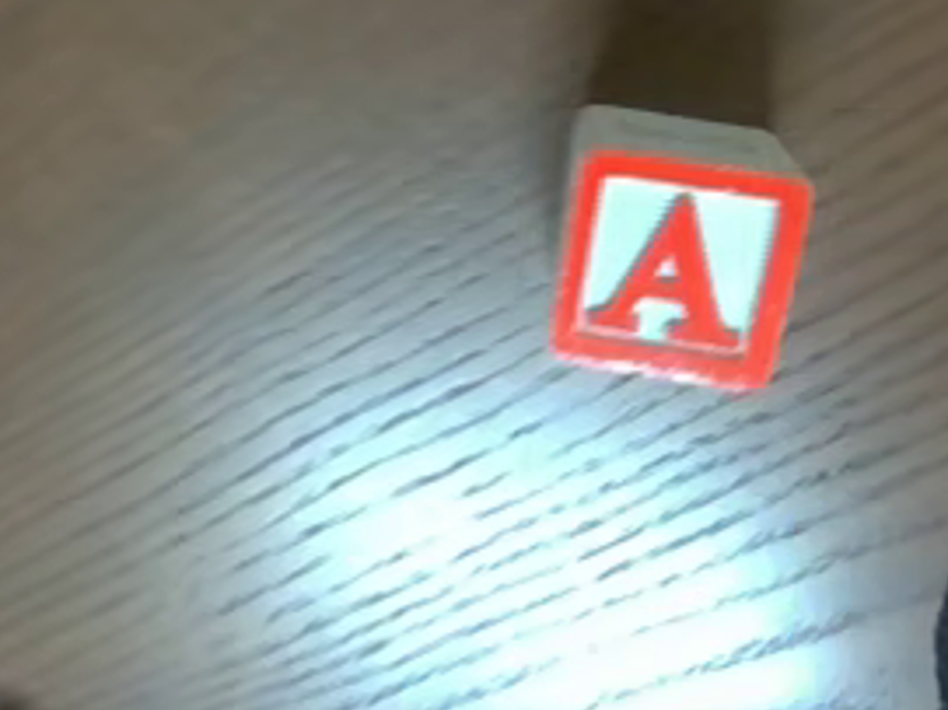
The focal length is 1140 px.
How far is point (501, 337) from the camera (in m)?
0.187
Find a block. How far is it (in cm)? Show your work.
Position in the image: (694, 194)
Endpoints: (565, 231), (794, 266)
Apparent span = sqrt((794 - 565)^2 + (266 - 231)^2) = 232 px
Real span ≈ 3.0 cm
Distance = focal length * real span / apparent span = 1140 * 3.0 / 232 = 14.7 cm
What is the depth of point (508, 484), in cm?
19.4
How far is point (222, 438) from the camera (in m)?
0.199
